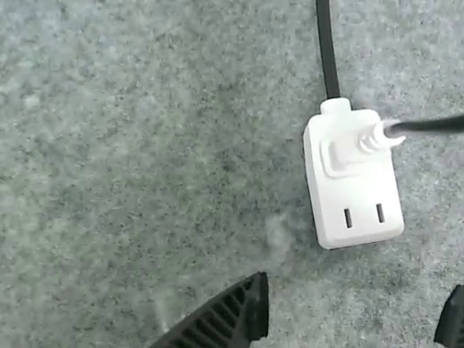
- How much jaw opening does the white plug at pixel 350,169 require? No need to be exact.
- roughly 3 cm
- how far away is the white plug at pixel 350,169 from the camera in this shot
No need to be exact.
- roughly 14 cm
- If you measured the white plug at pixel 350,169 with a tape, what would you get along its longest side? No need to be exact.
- roughly 5 cm
